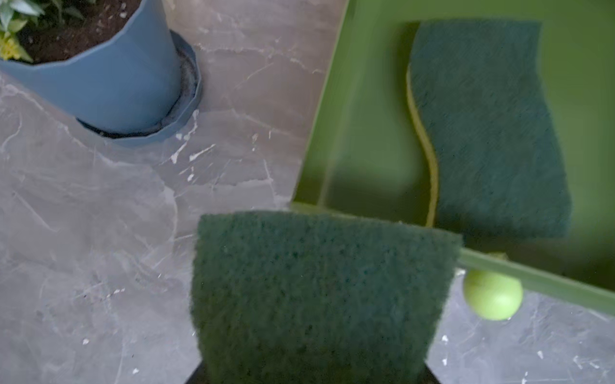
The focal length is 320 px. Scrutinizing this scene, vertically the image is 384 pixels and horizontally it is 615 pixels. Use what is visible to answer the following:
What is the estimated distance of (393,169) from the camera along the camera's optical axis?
7.11 inches

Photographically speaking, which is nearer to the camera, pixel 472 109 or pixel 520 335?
pixel 472 109

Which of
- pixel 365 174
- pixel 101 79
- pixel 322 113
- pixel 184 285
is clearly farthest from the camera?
pixel 184 285

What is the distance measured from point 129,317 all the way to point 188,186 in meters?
0.120

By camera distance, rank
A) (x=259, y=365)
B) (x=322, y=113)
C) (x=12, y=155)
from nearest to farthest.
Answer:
1. (x=259, y=365)
2. (x=322, y=113)
3. (x=12, y=155)

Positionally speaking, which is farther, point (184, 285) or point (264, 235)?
point (184, 285)

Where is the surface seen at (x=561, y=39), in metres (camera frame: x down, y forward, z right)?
(-0.084, 0.188, 0.149)

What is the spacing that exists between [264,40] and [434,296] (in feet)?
1.223

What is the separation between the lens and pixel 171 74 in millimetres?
304

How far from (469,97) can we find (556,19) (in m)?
0.080

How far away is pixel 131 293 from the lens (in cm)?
29.1

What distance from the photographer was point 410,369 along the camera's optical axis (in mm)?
72

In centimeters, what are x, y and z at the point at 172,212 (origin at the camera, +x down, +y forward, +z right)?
(1.8, 31.5, -13.1)

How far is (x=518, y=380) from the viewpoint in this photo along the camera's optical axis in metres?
0.285

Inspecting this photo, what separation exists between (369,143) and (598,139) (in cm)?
12.8

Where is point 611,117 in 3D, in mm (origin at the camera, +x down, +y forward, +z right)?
(-40, 183, 172)

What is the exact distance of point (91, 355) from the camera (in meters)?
0.275

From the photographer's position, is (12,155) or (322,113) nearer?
(322,113)

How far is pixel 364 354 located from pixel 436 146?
126 mm

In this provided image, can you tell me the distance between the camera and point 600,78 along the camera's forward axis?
18.6 cm

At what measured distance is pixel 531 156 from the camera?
0.539 ft

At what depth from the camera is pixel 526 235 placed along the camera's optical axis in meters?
0.162

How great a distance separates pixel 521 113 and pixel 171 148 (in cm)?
30.3
